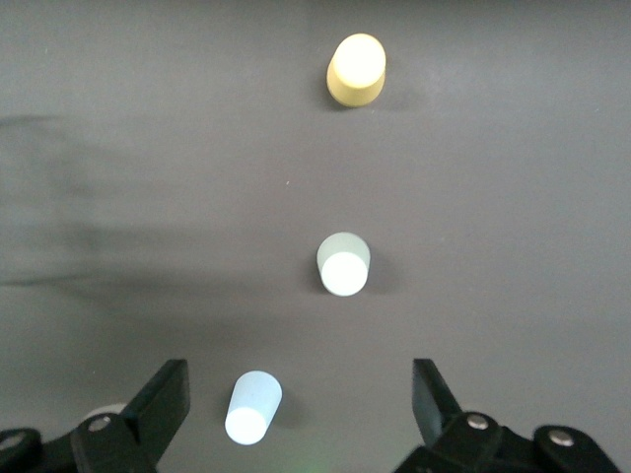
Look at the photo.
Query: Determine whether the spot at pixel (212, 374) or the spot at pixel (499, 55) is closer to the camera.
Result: The spot at pixel (499, 55).
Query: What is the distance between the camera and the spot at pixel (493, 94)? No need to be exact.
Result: 0.50m.
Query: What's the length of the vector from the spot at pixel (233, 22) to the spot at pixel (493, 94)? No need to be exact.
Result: 0.35m.
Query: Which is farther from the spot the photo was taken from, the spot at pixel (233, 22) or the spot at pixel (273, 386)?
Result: The spot at pixel (273, 386).
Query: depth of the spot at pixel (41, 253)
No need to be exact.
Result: 0.57m.
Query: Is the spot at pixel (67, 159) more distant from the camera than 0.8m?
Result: No.
